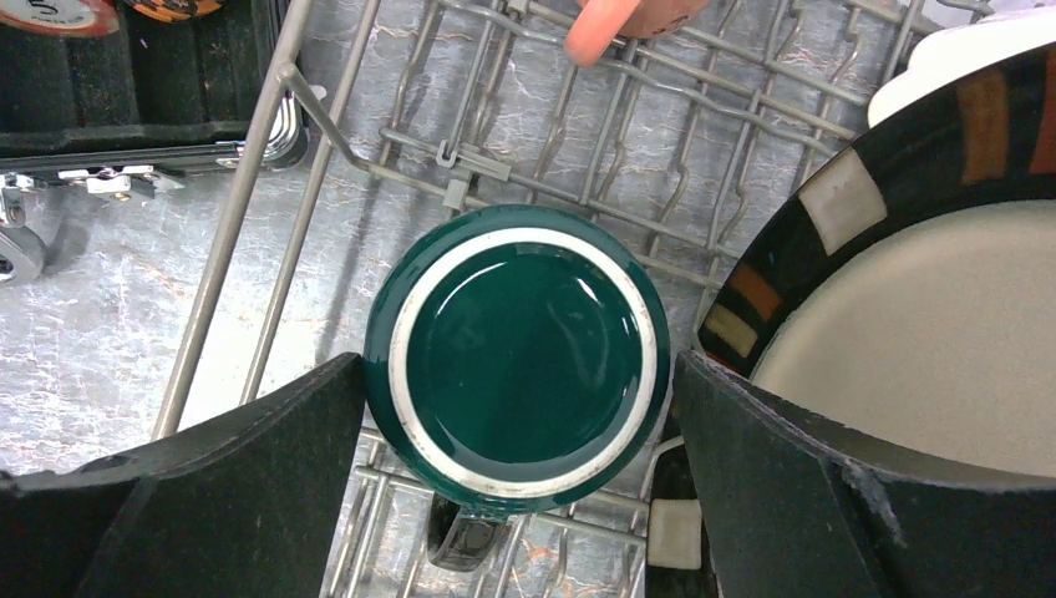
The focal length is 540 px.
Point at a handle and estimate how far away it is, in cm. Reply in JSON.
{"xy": [463, 535], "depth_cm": 19.0}
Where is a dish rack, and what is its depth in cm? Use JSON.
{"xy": [767, 74], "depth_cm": 24.1}
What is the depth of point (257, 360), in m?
0.191
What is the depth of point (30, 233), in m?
0.188
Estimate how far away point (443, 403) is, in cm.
13.4
